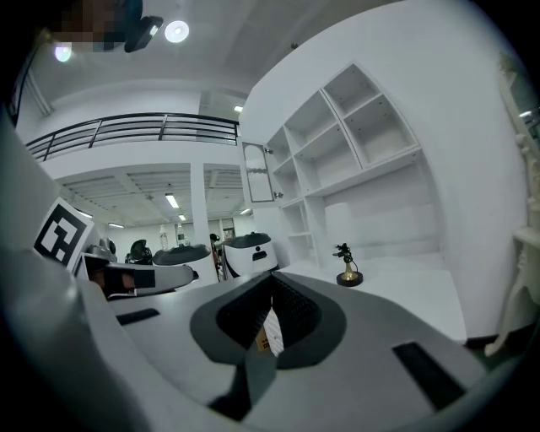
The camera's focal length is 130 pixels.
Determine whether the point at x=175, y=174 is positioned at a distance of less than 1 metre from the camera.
no
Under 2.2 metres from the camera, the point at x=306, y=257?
yes
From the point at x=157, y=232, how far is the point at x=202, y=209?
roughly 4.328 metres
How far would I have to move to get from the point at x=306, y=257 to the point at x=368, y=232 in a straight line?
roughly 0.585 metres
